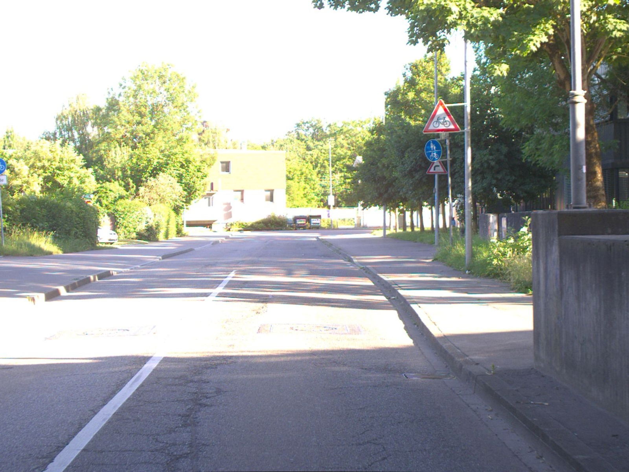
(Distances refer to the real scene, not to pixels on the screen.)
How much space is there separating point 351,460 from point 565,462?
139 centimetres

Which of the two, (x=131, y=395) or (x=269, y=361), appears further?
(x=269, y=361)

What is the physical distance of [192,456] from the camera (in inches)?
345

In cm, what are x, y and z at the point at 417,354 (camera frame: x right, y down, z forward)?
(116, 132, 1519)

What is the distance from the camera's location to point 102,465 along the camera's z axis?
830cm

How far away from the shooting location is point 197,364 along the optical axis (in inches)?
547

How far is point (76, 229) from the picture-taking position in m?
54.7

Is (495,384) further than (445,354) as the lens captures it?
No

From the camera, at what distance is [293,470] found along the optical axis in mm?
8323

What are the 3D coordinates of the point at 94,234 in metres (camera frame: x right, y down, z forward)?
(-9.36, -0.06, 57.23)

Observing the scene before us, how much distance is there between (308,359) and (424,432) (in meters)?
4.65

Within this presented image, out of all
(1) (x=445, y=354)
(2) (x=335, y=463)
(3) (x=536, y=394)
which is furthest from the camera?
(1) (x=445, y=354)

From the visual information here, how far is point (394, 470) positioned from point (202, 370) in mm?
5277

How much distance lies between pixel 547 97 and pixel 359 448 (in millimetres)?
38132

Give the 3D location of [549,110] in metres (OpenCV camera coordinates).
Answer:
(7.55, -4.01, 43.41)

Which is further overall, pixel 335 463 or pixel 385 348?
pixel 385 348

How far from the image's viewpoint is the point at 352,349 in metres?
15.5

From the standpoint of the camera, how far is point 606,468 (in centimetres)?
772

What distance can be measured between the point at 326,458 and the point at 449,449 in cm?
94

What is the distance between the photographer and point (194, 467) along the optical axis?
330 inches

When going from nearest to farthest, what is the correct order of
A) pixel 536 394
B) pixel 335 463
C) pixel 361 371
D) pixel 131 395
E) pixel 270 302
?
pixel 335 463 < pixel 536 394 < pixel 131 395 < pixel 361 371 < pixel 270 302

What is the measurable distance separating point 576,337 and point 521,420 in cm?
110

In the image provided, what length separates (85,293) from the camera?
27.4 meters
